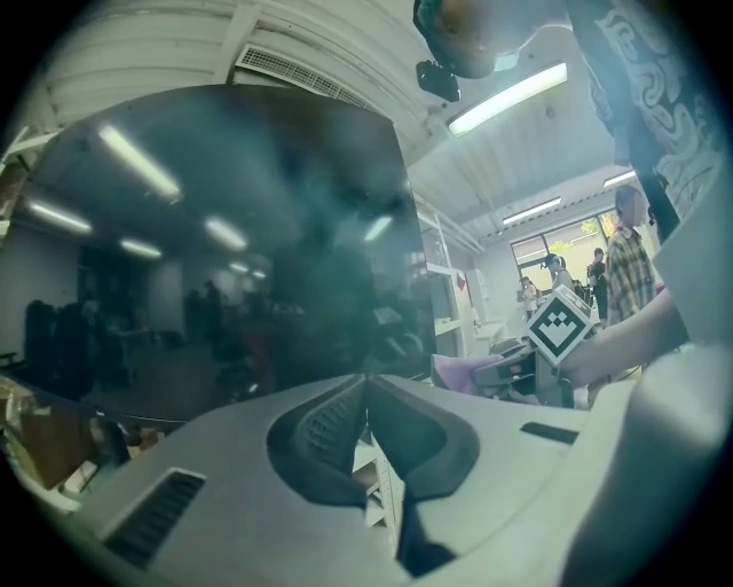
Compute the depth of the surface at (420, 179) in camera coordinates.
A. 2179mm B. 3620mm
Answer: A
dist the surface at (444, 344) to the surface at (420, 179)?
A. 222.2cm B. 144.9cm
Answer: A
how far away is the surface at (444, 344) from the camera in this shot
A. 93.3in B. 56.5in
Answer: B
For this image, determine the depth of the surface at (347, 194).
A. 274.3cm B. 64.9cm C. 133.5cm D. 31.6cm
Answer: D
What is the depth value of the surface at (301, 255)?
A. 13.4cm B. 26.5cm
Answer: B
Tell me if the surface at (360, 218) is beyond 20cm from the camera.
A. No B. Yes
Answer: B
